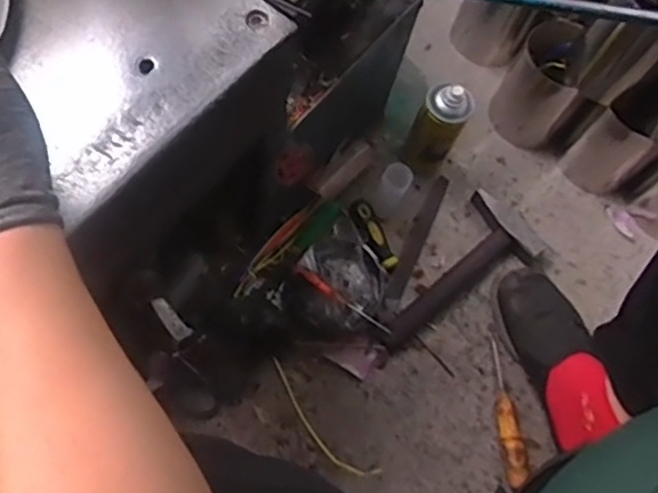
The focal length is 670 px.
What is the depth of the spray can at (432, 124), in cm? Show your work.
Edge pixels: (464, 86), (413, 172)
Actual size across the line of sight ~ 14.3 cm
Apparent size = sqrt((464 - 413)**2 + (172 - 86)**2) = 100 px
Distance = focal length * actual size / apparent size = 670 * 14.3 / 100 = 95.8 cm
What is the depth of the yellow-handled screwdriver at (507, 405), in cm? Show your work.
Edge pixels: (492, 335), (521, 487)
Actual size across the line of sight ~ 19.9 cm
Apparent size = sqrt((521 - 492)**2 + (487 - 335)**2) = 155 px
Distance = focal length * actual size / apparent size = 670 * 19.9 / 155 = 86.0 cm
